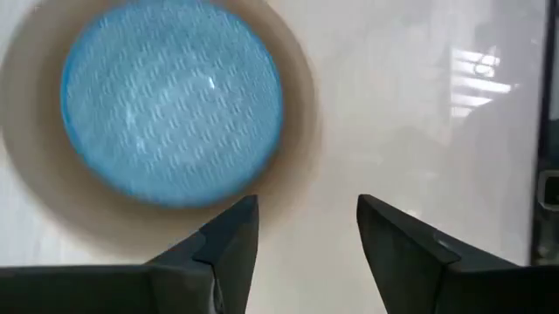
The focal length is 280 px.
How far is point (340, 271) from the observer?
0.895 ft

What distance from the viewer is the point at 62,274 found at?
0.035m

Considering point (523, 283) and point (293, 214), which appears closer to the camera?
point (523, 283)

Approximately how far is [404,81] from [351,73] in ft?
0.207

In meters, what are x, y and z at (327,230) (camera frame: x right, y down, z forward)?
(0.044, 0.068, 0.271)

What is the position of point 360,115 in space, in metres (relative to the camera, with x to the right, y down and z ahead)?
(0.079, -0.045, 0.286)

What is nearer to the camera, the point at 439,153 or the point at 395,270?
the point at 395,270

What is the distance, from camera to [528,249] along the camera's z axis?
0.330 meters

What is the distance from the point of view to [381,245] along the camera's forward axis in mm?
85

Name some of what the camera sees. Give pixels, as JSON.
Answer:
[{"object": "light blue bowl", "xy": [171, 111]}, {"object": "grey-beige bowl", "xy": [223, 139]}]

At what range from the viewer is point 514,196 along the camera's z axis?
33.2cm

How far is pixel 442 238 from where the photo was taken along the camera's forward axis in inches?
2.73

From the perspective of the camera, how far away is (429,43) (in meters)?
0.310

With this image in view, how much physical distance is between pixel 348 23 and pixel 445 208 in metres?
0.222

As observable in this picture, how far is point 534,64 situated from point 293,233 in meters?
0.362

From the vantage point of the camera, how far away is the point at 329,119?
277 millimetres

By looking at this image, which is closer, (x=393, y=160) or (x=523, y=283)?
(x=523, y=283)

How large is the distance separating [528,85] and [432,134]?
15.6cm
